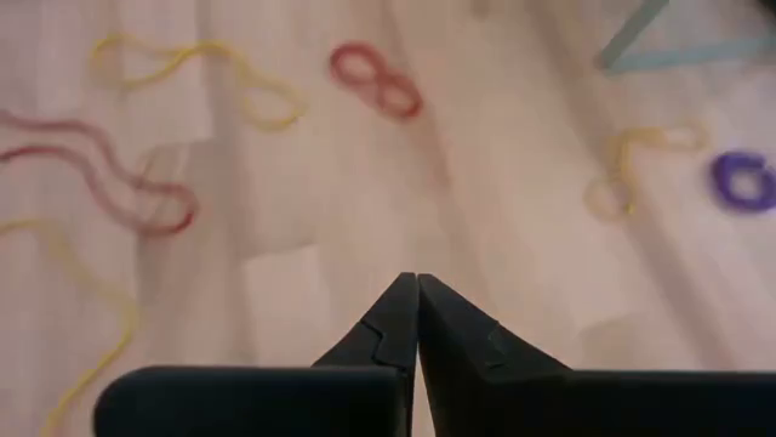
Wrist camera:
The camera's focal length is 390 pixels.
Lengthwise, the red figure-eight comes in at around 7.5cm.
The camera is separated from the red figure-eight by 27.4cm.
